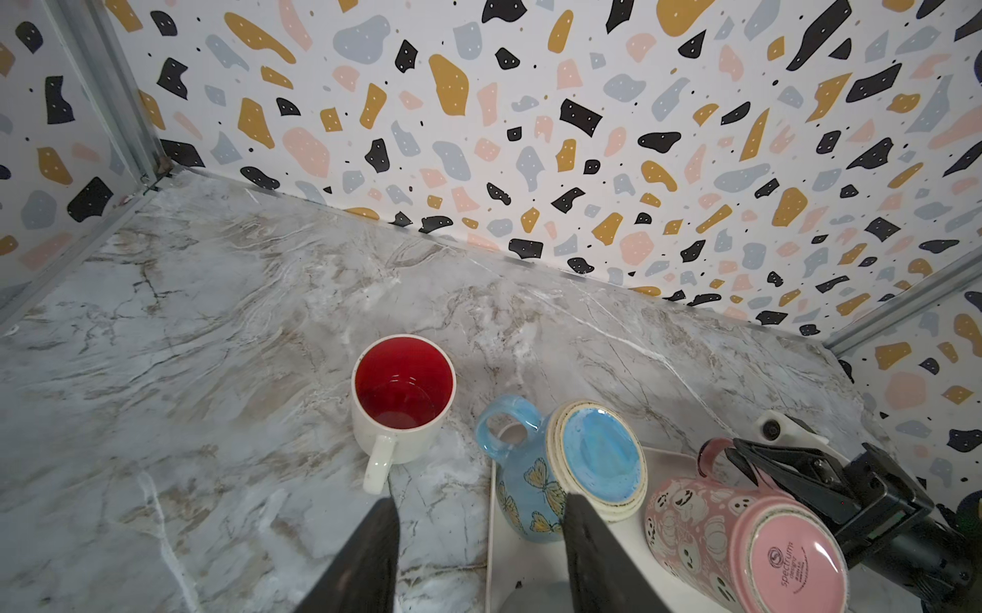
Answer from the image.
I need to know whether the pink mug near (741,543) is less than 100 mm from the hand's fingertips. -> no
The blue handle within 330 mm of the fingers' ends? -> yes
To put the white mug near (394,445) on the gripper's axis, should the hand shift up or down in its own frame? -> down
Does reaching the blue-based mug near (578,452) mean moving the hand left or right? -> right
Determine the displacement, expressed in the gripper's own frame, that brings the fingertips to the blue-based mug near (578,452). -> 67 mm right / 105 mm down / 119 mm forward
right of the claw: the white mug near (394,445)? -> no
